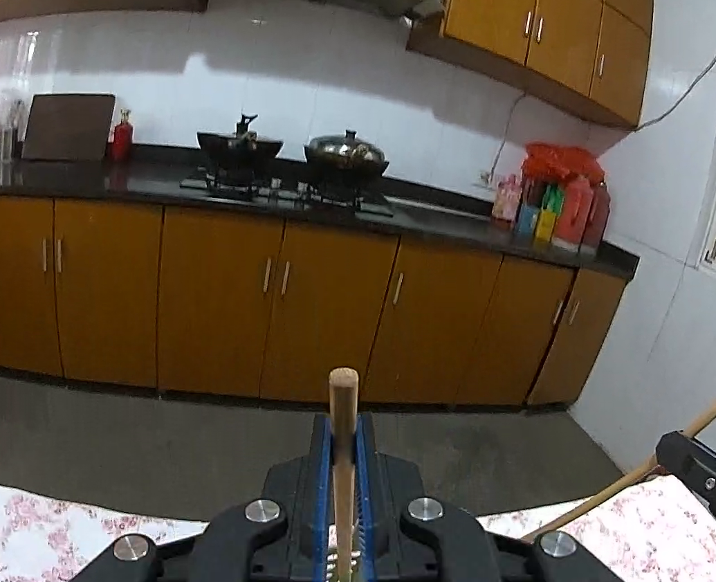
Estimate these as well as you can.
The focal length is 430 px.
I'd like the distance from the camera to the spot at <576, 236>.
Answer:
~1.75 metres
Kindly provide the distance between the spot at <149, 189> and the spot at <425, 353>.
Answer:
~1.11 metres
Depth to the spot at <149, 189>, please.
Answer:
~1.16 metres
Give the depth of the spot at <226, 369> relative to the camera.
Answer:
~1.41 metres
